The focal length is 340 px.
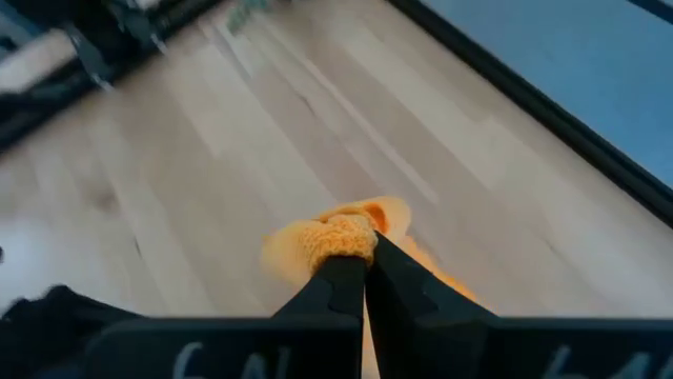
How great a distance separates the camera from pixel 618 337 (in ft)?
0.113

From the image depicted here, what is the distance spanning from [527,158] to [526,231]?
0.083m

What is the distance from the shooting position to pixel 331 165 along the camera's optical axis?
423 millimetres

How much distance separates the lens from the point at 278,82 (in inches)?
19.02

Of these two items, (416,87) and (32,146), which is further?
(32,146)

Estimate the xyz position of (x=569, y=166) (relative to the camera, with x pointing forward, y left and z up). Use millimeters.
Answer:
(364, -251, 25)

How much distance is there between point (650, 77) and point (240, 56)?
55.7 centimetres

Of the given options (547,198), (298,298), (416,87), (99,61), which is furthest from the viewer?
(99,61)

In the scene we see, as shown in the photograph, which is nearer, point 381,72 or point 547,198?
point 547,198

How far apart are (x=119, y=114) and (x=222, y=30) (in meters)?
0.206

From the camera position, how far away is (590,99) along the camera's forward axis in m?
0.434

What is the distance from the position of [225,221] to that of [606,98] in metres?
0.507

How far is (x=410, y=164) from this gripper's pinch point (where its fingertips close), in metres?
0.307

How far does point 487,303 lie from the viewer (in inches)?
13.29

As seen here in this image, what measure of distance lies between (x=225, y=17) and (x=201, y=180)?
0.927 ft

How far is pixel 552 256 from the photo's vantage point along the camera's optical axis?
34.0 cm

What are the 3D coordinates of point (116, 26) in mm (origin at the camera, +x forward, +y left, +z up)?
(511, 333, 247)

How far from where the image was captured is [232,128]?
471mm

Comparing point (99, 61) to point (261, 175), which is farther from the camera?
point (99, 61)

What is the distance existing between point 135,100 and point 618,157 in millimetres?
631

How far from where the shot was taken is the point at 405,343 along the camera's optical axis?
0.066 meters

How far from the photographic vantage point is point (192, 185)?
452mm

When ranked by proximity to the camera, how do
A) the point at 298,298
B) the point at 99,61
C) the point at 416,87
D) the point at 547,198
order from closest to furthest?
the point at 298,298
the point at 547,198
the point at 416,87
the point at 99,61

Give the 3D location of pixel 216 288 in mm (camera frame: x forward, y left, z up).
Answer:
(398, 140, -115)

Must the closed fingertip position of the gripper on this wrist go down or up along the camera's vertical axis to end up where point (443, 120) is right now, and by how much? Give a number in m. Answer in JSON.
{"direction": "up", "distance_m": 0.103}

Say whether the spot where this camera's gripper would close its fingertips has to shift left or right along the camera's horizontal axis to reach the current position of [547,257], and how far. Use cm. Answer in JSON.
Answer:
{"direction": "right", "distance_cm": 20.1}

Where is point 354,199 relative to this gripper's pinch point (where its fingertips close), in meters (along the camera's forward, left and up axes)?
(0.292, -0.011, 0.008)
